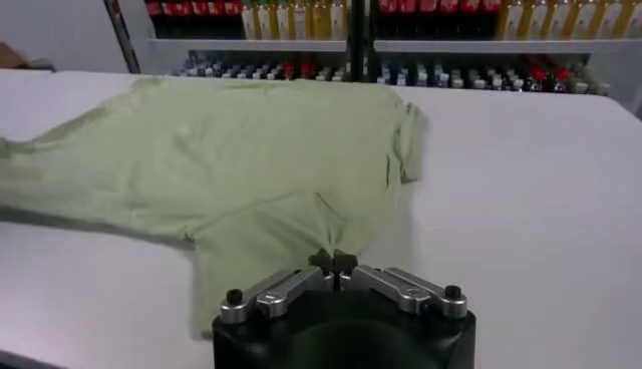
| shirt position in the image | (251, 150) |
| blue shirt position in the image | Can't see any blue shirt |
